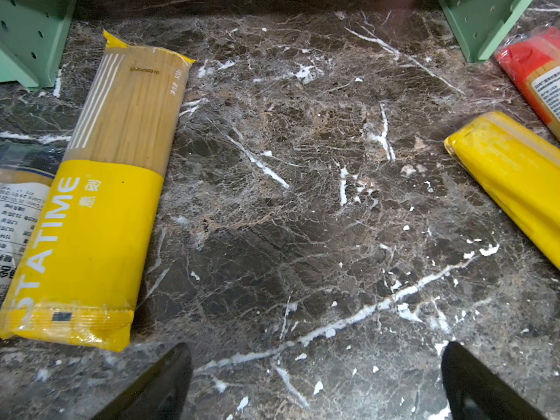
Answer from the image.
Query: If the image is turned a quarter turn clockwise, does the yellow-ended pack at <541, 195> end up lower or higher than the yellow pack at <87, 226>?
Options: lower | higher
Result: lower
Query: If this photo were flipped vertically, which side of the yellow pack at <87, 226> would the yellow-ended pack at <541, 195> appear on, right or left?
Options: left | right
Result: right
